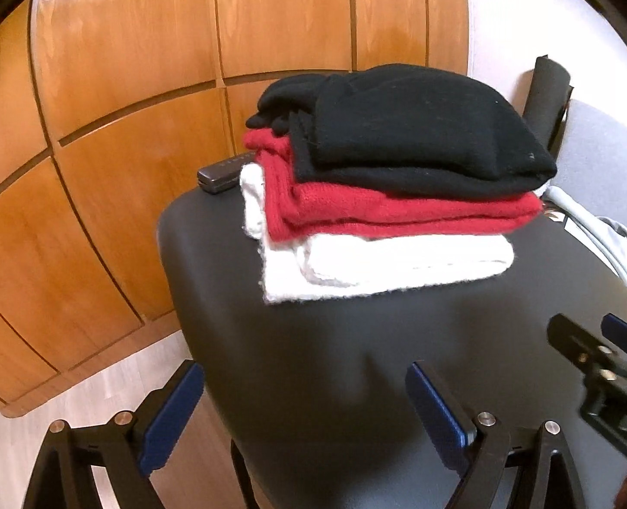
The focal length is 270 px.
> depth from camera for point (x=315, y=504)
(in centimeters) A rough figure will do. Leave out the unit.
10
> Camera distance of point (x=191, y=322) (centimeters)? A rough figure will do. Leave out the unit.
20
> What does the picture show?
Folded black, red and white fabrics are stacked on a dark padded surface beside a wood-paneled wall, with black and blue gripper jaws in the foreground.
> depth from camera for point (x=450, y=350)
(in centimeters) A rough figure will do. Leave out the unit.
17
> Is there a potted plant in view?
No, there is no potted plant in view.
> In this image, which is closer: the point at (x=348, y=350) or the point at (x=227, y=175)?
point at (x=348, y=350)
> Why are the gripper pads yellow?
They're blue, not yellow.
